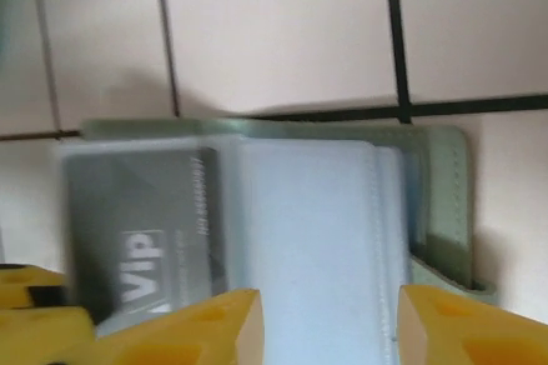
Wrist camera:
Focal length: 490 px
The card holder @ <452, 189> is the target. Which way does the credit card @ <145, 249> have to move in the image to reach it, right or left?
Right.
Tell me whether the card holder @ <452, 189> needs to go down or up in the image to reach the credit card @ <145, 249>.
Down.
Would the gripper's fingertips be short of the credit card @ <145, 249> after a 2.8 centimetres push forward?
Yes.
